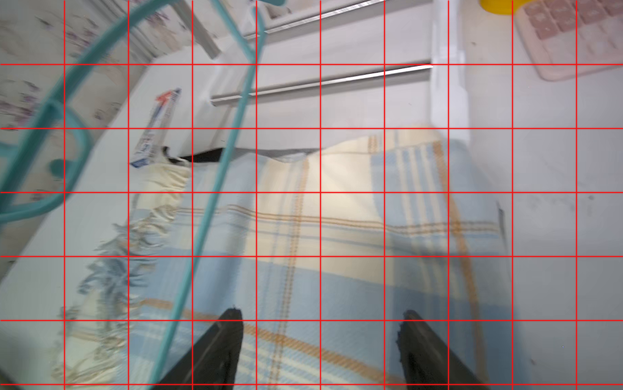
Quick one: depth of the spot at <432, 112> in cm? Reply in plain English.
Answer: Around 21.2 cm.
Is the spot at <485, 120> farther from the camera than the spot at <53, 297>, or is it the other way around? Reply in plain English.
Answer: Farther: the spot at <53, 297>
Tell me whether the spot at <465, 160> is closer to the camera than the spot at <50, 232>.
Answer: Yes
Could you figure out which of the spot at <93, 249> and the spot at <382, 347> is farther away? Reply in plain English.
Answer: The spot at <93, 249>, by depth.
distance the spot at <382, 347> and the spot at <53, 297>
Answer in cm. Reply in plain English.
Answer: ~51.1 cm
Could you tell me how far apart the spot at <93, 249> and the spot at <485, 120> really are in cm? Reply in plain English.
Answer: Straight line: 59.0 cm.
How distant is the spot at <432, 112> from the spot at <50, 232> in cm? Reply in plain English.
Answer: Close to 70.3 cm.
